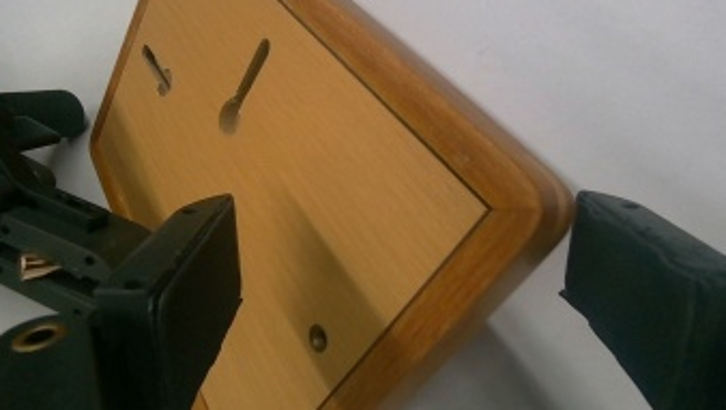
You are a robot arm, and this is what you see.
What's the distance from my viewpoint to the surface at 581,245? No need to be exact. Answer: 9 centimeters
Which lies at a shorter distance from the camera: the surface at 409,46 or the surface at 263,355? Answer: the surface at 263,355
distance camera the surface at 132,400
No need to be exact. Answer: 6 centimeters
In terms of distance from the camera, does the surface at 538,35 exceed the surface at 248,196? Yes or no? Answer: yes
Estimate, in the real 3D scene, the distance from the surface at 581,245 to the surface at 248,196. No need to be exact. Answer: 10 centimeters
